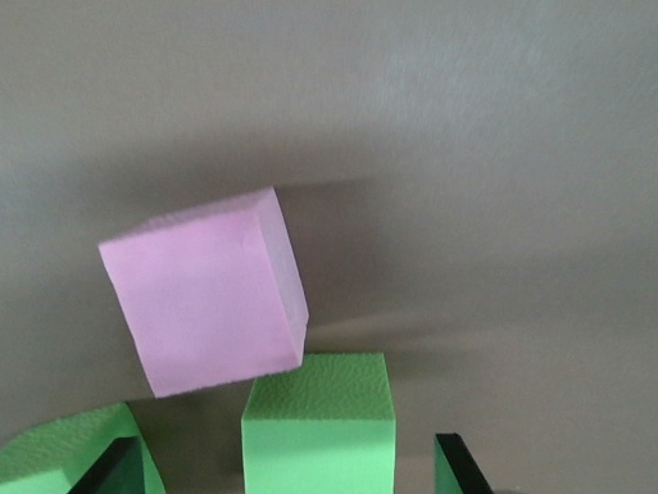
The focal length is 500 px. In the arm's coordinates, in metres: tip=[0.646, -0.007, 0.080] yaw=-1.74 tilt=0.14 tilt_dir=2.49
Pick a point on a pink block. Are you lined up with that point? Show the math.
Pink block: at (204, 277)
Where the gripper would land: (309, 341)
Error right in the picture ≈ -0.031 m
Error up in the picture ≈ 0.050 m
Picture right, in the arm's axes = (cos(yaw), sin(yaw)) = (cos(-1.74), sin(-1.74)) = (-0.168, -0.986)
Picture up, in the arm's axes = (-sin(yaw), cos(yaw)) = (0.986, -0.168)
Move = error right × picture right + error up × picture up = -0.031 × (-0.168, -0.986) + 0.050 × (0.986, -0.168) = (0.055, 0.022) m
New position = tip + move = (0.646, -0.007) + (0.055, 0.022) = (0.701, 0.015) m
Length of the move = √(0.055² + 0.022²) = 0.059 m
Lined up (within 0.02 m)? 0.059 ≥ 0.02, so no
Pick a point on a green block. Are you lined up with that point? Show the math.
Green block: at (317, 420)
Where the gripper would land: (309, 341)
Error right in the picture ≈ 0.008 m
Error up in the picture ≈ -0.010 m
Picture right, in the arm's axes = (cos(yaw), sin(yaw)) = (cos(-1.74), sin(-1.74)) = (-0.168, -0.986)
Picture up, in the arm's axes = (-sin(yaw), cos(yaw)) = (0.986, -0.168)
Move = error right × picture right + error up × picture up = 0.008 × (-0.168, -0.986) + (-0.010) × (0.986, -0.168) = (-0.011, -0.006) m
New position = tip + move = (0.646, -0.007) + (-0.011, -0.006) = (0.635, -0.013) m
Length of the move = √((-0.011)² + (-0.006)²) = 0.013 m
Lined up (within 0.02 m)? 0.013 < 0.02, so yes
